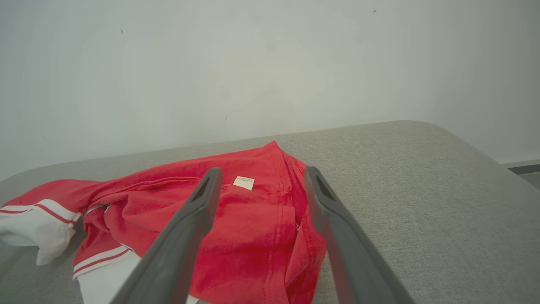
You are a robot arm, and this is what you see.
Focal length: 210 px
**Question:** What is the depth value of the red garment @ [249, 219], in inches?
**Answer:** approximately 8.3 in

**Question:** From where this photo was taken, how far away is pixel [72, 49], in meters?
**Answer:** approximately 0.482 m

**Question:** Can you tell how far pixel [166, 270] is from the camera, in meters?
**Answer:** approximately 0.060 m

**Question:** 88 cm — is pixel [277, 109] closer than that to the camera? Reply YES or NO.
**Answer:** YES

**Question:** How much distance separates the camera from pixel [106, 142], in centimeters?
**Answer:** approximately 62.3 cm

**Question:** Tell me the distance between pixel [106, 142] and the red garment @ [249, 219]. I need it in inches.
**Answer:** approximately 25.5 in

